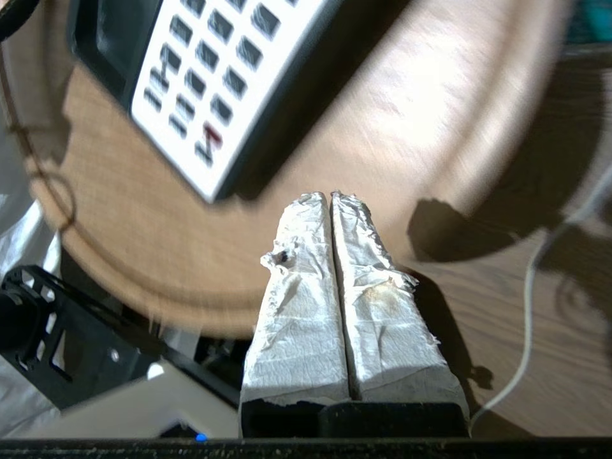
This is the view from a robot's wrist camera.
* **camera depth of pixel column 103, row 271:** 30.3 cm
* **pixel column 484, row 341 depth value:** 77.3 cm
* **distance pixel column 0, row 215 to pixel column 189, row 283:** 57.9 cm
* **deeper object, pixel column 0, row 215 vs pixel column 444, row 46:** pixel column 0, row 215
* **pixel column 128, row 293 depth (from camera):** 29.2 cm
